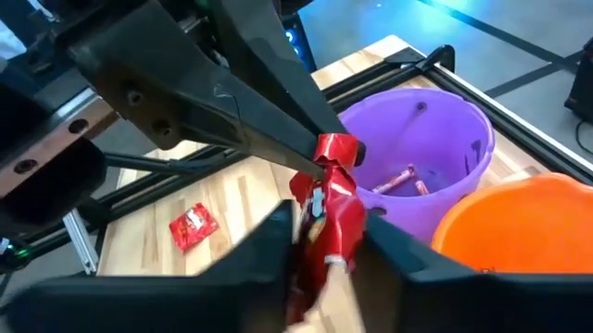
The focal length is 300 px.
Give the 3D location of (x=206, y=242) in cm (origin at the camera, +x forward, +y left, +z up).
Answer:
(50.9, 15.0, -13.3)

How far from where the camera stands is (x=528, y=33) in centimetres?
181.4

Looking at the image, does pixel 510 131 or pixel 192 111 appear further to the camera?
pixel 510 131

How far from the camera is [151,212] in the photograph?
0.614 m

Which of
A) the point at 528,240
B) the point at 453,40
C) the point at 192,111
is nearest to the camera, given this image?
the point at 192,111

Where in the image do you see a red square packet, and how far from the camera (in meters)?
[326, 200], 0.080 meters

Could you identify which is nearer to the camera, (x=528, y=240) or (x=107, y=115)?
(x=107, y=115)

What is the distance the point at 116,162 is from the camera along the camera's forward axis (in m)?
0.541

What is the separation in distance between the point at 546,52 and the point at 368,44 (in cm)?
113.9

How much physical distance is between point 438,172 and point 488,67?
1715 mm

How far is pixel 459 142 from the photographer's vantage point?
373mm

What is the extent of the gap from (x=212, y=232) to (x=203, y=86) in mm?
466

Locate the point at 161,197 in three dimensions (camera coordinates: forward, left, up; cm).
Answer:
(63.1, 28.0, -6.9)

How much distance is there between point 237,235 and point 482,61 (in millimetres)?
1934

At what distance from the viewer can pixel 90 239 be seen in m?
0.613

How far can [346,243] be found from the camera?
0.244 ft

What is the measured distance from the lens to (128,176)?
28.10 inches

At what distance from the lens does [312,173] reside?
0.095m
